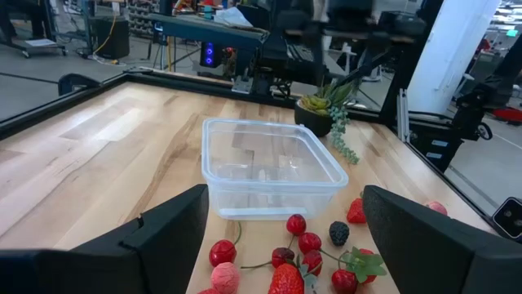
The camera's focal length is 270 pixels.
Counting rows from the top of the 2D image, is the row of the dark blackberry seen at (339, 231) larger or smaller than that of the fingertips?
Larger.
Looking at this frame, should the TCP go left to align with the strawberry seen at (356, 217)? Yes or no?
No
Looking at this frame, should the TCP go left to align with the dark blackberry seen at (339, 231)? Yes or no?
No
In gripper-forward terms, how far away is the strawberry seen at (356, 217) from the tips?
About 19.7 cm.
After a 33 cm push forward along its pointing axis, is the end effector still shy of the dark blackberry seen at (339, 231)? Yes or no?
No
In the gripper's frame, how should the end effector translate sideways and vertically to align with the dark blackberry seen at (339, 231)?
7.7 cm to the right; 13.6 cm down.
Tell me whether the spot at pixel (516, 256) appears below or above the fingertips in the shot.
Below.
